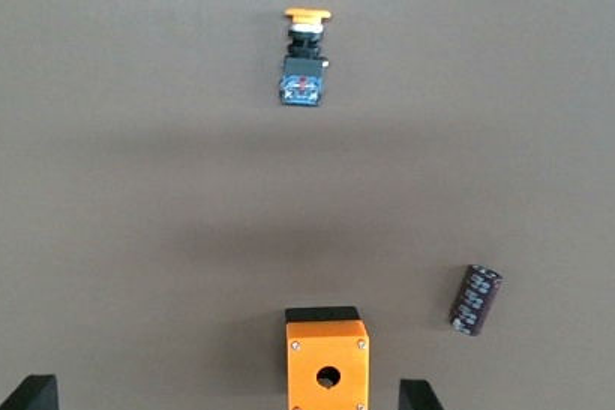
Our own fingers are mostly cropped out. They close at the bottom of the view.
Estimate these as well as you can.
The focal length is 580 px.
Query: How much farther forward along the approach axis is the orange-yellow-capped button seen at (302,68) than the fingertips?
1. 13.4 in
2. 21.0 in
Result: 1.
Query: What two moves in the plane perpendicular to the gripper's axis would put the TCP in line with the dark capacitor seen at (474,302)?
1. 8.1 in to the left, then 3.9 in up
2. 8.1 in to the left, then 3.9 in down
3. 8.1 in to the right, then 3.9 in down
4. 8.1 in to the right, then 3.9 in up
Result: 3.
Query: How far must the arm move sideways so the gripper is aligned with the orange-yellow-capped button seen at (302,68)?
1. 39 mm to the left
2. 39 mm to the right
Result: 2.
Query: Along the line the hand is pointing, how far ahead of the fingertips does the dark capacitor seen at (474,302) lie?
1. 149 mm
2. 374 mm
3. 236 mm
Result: 2.
